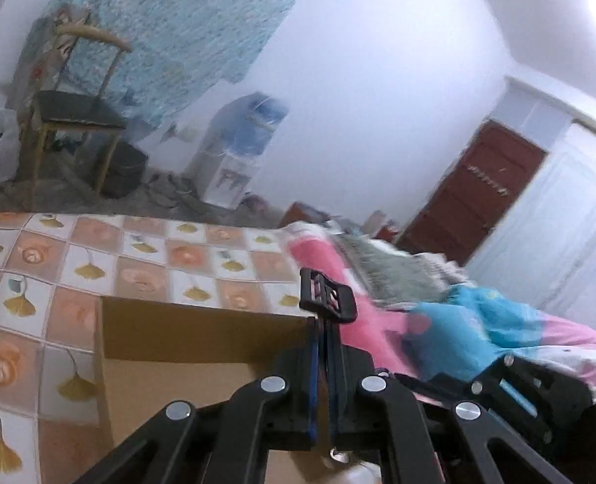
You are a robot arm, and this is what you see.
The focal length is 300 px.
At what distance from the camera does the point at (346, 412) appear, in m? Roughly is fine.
0.07 m or so.
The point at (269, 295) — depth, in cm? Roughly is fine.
It's roughly 60 cm from the lens.
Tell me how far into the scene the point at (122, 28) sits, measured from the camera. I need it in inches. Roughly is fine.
Its depth is about 45 in.
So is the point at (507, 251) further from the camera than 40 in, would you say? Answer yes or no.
Yes.
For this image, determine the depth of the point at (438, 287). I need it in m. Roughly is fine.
The depth is 1.11 m.
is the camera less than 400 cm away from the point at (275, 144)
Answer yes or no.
Yes.
